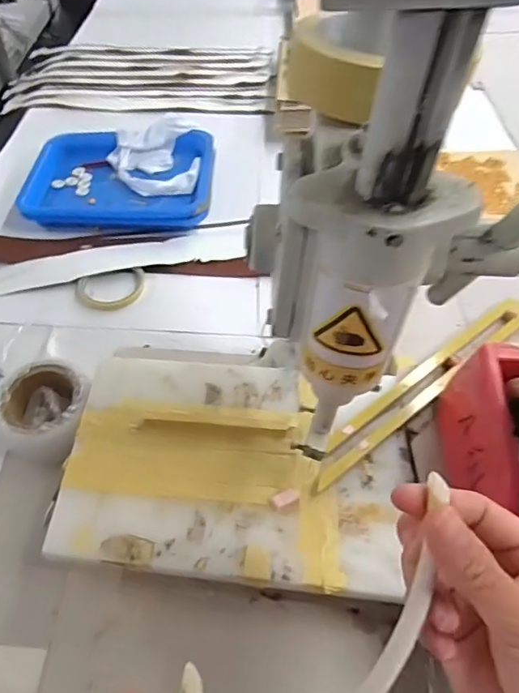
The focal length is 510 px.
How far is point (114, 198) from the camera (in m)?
0.787
